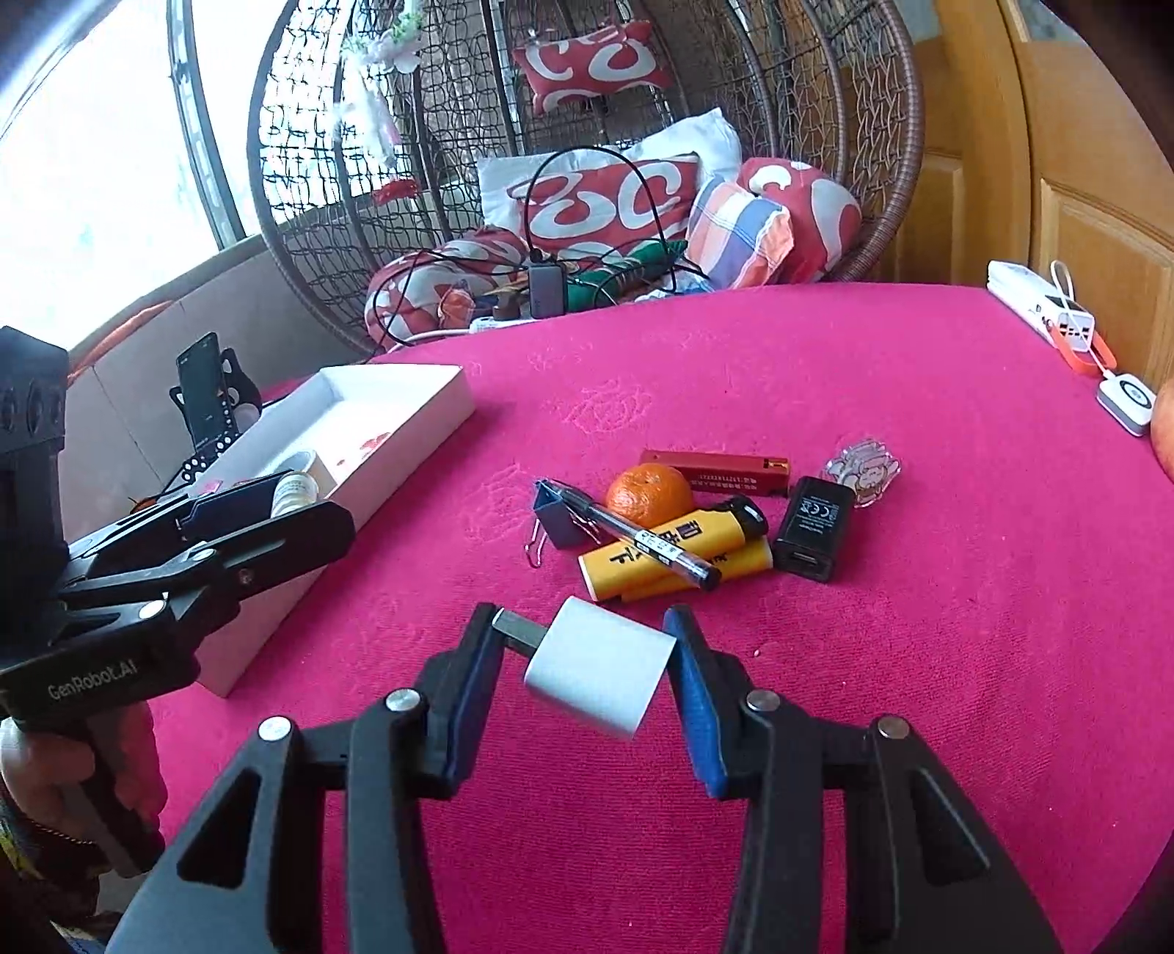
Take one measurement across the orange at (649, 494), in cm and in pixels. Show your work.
Real size: about 3.7 cm
Edge pixels: (611, 510), (686, 479)
Apparent size = sqrt((686 - 611)^2 + (510 - 479)^2) = 81 px
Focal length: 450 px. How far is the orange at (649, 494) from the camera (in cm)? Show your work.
Depth = focal length * real size / apparent size = 450 * 3.7 / 81 = 20.6 cm
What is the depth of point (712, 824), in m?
0.118
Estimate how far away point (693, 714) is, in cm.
8.4
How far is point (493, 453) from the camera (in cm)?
30.9
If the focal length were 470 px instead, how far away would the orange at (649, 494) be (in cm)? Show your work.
Depth = focal length * real size / apparent size = 470 * 3.7 / 81 = 21.5 cm
